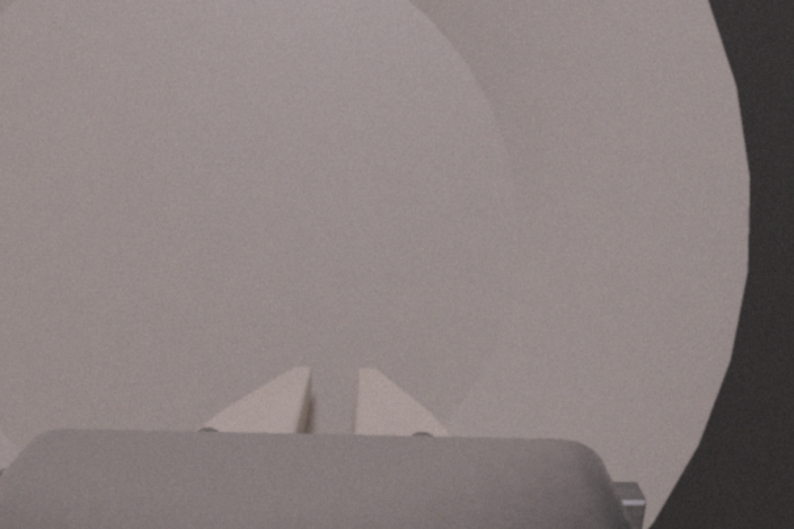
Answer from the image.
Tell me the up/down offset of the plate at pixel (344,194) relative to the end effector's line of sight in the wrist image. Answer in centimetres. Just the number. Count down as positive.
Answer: -3.6
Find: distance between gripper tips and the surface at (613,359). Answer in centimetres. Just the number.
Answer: 6.9
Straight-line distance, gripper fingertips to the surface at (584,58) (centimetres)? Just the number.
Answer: 9.5
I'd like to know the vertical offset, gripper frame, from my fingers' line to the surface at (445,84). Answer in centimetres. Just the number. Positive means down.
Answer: -6.2
